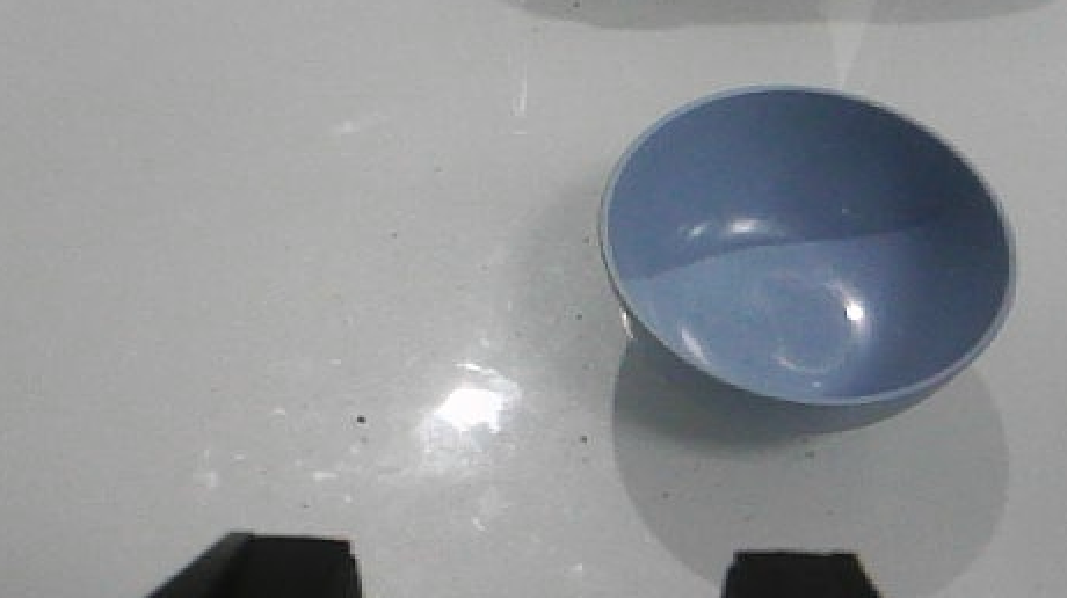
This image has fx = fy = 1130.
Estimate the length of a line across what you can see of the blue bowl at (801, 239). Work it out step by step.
True size ≈ 13.4 cm
Edge pixels: (618, 169), (999, 326)
Apparent size = √((999 − 618)² + (326 − 169)²) = 412 px
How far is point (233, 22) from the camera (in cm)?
50.9
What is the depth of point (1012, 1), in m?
0.518
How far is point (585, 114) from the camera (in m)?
0.479
